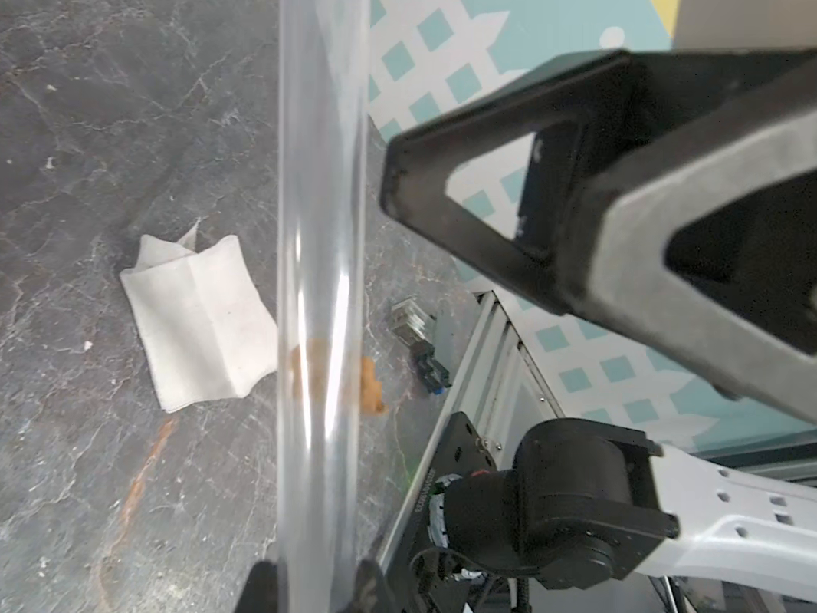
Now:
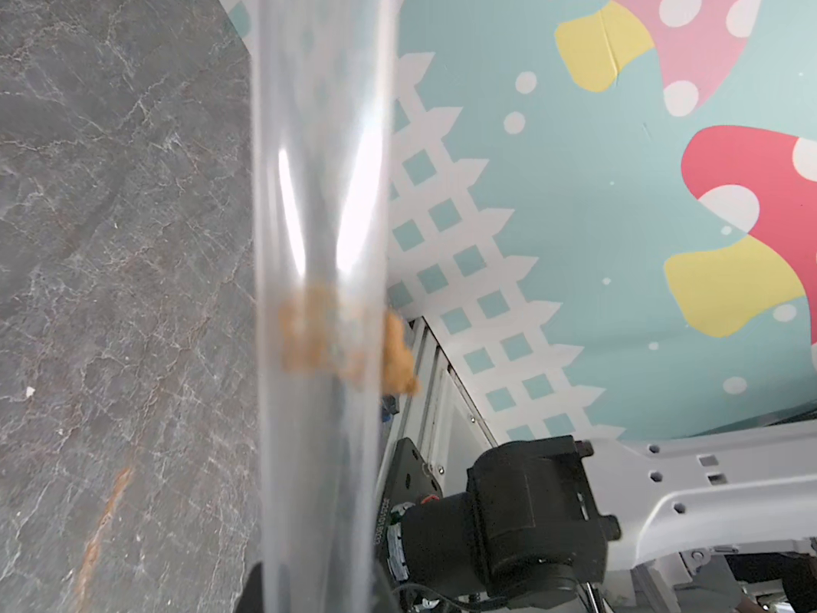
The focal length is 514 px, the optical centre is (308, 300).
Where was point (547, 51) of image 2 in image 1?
[637, 4]
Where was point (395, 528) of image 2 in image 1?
[439, 498]
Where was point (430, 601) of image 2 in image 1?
[471, 572]
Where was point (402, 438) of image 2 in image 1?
[456, 412]
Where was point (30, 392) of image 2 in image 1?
[88, 345]
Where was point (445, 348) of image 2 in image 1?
[516, 324]
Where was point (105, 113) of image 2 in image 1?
[166, 92]
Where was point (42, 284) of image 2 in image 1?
[102, 251]
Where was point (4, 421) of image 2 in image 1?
[65, 369]
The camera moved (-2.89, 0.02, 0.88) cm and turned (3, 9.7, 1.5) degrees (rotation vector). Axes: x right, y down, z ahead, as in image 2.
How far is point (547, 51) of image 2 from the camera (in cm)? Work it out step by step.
Same point in image 1: (637, 4)
Lens distortion: small, but non-square pixels can throw off triangulation
Estimated depth ≈ 50.1 cm
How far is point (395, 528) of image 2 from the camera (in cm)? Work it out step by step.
Same point in image 1: (439, 498)
Lens distortion: small, but non-square pixels can throw off triangulation
Estimated depth ≈ 37.9 cm
